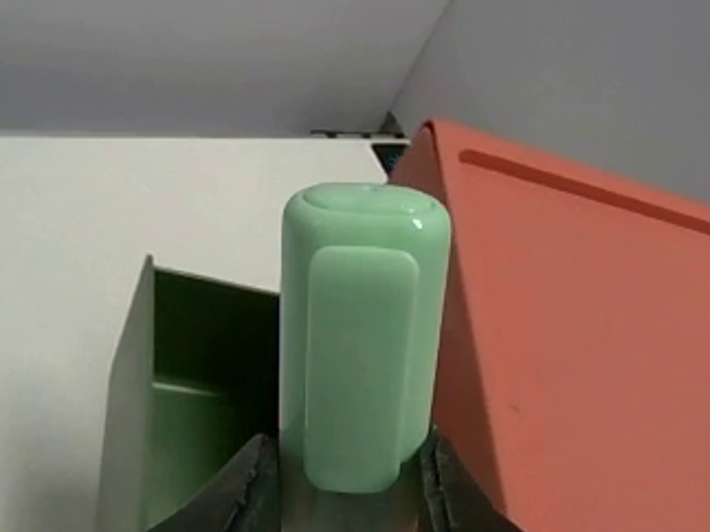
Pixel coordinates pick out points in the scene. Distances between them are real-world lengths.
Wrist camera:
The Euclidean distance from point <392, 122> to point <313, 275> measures 56 cm.
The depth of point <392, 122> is 67 cm.
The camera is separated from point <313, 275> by 12 cm.
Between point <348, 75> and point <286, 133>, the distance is 6 cm.
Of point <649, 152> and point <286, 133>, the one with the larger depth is point <286, 133>.
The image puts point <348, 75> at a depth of 62 cm.
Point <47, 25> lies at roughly 49 cm from the camera.
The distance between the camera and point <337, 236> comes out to 12 cm.
